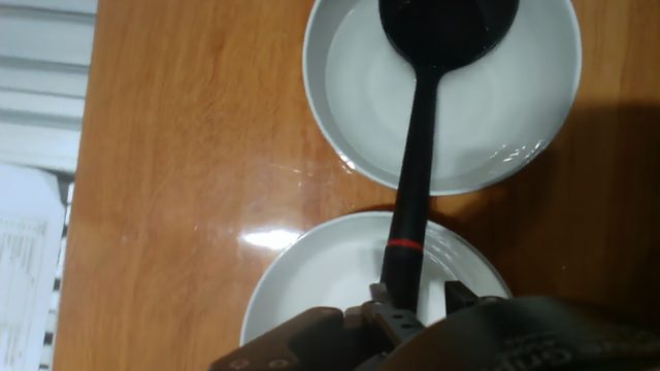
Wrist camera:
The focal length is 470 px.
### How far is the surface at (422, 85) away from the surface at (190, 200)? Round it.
It comes to 8 inches.

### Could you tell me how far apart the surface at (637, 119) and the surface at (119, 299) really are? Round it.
roughly 18 inches

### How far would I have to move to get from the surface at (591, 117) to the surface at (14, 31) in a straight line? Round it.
It's about 19 inches.

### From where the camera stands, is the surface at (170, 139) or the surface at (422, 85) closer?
The surface at (422, 85) is nearer.

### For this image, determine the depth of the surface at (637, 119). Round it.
Estimated at 15 inches.

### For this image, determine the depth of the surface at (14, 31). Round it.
I'd say 16 inches.

